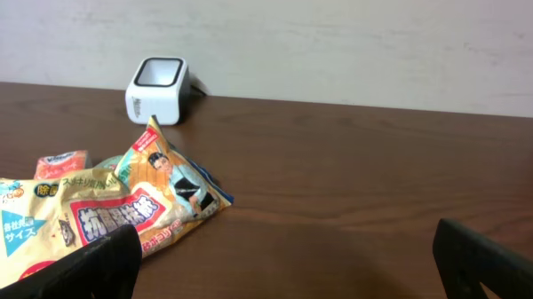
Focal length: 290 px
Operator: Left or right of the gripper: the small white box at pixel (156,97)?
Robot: Left
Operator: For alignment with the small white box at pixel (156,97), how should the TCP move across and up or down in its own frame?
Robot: Left 20.4 cm, down 5.2 cm
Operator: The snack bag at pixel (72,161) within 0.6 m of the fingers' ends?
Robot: Yes
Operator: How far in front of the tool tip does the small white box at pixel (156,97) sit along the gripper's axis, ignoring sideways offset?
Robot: 37.9 cm
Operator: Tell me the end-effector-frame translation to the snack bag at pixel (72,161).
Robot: Left 25.3 cm, down 9.0 cm, forward 23.0 cm
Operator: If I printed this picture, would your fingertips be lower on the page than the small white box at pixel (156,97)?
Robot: Yes
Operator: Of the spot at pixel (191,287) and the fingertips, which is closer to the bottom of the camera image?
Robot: The spot at pixel (191,287)
